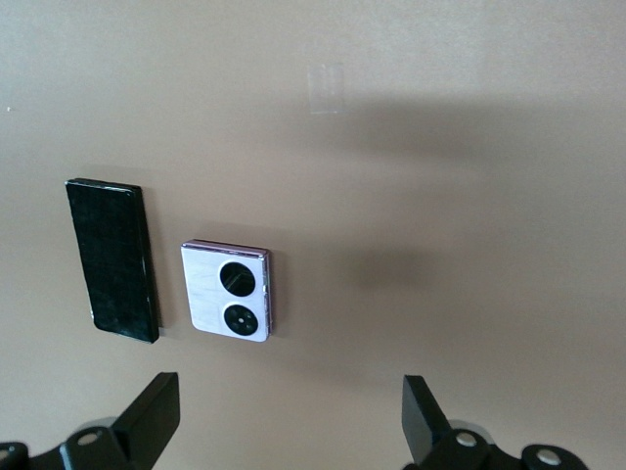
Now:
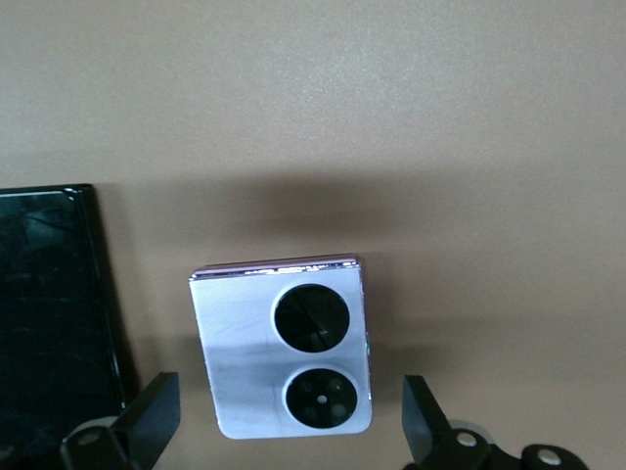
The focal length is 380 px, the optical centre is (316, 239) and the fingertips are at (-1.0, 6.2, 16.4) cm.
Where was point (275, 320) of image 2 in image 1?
[220, 276]
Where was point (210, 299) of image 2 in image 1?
[190, 258]
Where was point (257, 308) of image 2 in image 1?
[212, 268]
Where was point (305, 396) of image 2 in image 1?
[233, 317]
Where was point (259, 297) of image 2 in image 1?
[213, 263]
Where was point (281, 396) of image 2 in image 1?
[221, 314]
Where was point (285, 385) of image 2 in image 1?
[223, 309]
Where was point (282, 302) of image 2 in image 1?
[223, 267]
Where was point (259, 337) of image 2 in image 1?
[212, 282]
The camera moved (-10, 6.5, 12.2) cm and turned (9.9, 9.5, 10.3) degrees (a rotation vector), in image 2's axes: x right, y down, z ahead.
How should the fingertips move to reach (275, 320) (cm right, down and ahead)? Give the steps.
In image 1: (220, 276)
Lens distortion: small
Corrected for the turn = (220, 276) rotated by (-9.9, -9.5, -10.3) degrees = (160, 373)
Shift in x = 160 − 275 = -115 px
Pixels from centre = 160 − 316 = -156 px
Depth = (focal length × move right − pixels from centre × move ahead) / shift = (380 × (-10) − (-156) × 12.2) / (-115) = (-3800 − (-1903.2)) / (-115) = -1896.8 / (-115) = 16.5 cm
Right of the camera = (x − centre x) × depth / focal length = (275 − 316) × 16.5 / 380 = -1.8 cm
Down from the camera = (y − centre y) × depth / focal length = (320 − 239) × 16.5 / 380 = 3.5 cm
From the fingertips = (right, down, depth) − fingertips = (-1.8, 3.5, 16.5) − (-1.0, 6.2, 16.4) = (-0.8, -2.7, 0.1) cm
Between the fingers? no
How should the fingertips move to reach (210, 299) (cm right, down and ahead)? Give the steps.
In image 1: (190, 258)
Lens distortion: small
Corrected for the turn = (190, 258) rotated by (-9.9, -9.5, -10.3) degrees = (123, 360)
Shift in x = 123 − 210 = -87 px
Pixels from centre = 123 − 316 = -193 px
Depth = (focal length × move right − pixels from centre × move ahead) / shift = (380 × (-10) − (-193) × 12.2) / (-87) = (-3800 − (-2354.6)) / (-87) = -1445.4 / (-87) = 16.6 cm
Right of the camera = (x − centre x) × depth / focal length = (210 − 316) × 16.6 / 380 = -4.6 cm
Down from the camera = (y − centre y) × depth / focal length = (299 − 239) × 16.6 / 380 = 2.6 cm
From the fingertips = (right, down, depth) − fingertips = (-4.6, 2.6, 16.6) − (-1.0, 6.2, 16.4) = (-3.6, -3.6, 0.2) cm
Between the fingers? no
